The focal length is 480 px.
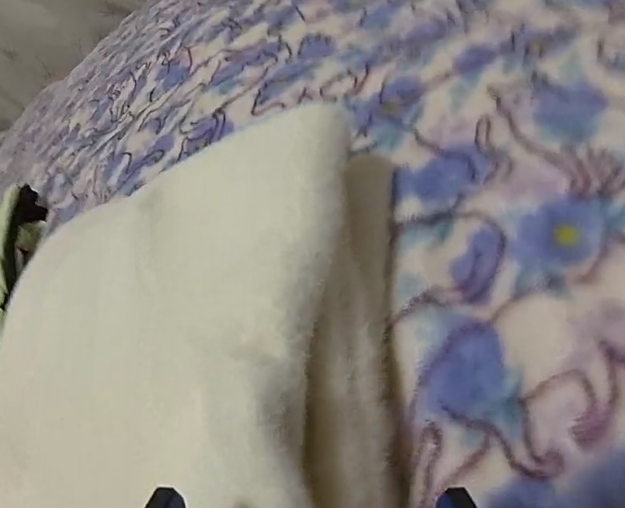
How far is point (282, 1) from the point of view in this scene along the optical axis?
0.506 m

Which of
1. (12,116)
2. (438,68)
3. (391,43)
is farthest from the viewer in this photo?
(12,116)

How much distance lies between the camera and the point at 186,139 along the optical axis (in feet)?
1.447

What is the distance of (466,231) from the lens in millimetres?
213

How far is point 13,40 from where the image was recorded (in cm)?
114.1

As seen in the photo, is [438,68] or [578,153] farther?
[438,68]

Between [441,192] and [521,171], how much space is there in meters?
0.043

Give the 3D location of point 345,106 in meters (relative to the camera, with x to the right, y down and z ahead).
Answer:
(0.023, -0.110, 0.338)

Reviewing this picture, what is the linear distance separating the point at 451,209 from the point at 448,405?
0.327 ft

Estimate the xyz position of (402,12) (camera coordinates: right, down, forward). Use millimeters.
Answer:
(74, -210, 365)

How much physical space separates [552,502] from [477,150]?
17.6cm

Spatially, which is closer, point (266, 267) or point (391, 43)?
point (266, 267)

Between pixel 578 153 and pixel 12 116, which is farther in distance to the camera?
pixel 12 116

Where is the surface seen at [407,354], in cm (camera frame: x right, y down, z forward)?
(3.9, 4.1, 19.0)

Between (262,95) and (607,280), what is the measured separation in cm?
32.6

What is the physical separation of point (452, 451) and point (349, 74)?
11.47 inches

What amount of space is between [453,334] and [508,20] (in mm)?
240

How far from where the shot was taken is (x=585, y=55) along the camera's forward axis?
0.237 metres

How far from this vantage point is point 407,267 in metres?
0.220

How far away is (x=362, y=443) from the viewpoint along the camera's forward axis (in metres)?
0.153

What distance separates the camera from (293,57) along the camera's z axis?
41.4cm

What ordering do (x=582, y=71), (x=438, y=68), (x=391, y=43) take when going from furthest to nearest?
(x=391, y=43)
(x=438, y=68)
(x=582, y=71)

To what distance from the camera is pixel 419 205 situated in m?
0.241
